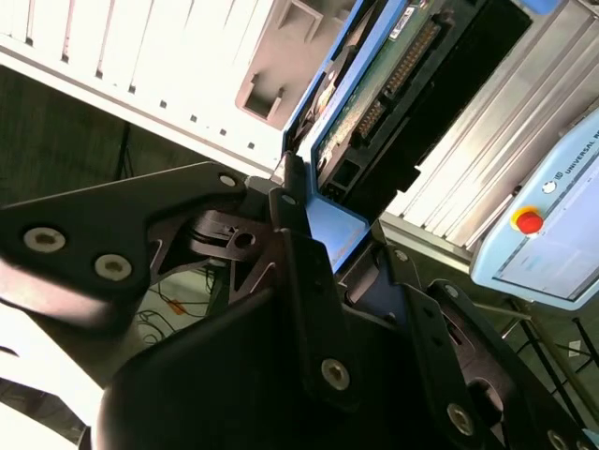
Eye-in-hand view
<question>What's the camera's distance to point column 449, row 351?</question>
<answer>0.088 m</answer>
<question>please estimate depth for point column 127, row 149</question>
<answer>1.306 m</answer>
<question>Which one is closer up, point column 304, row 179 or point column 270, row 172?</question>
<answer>point column 304, row 179</answer>
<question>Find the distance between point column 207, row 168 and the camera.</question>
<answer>0.109 m</answer>
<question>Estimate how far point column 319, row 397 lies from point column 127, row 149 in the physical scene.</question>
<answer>1.415 m</answer>
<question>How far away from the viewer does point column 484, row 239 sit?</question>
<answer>0.522 m</answer>
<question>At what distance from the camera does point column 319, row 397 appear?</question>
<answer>0.061 m</answer>
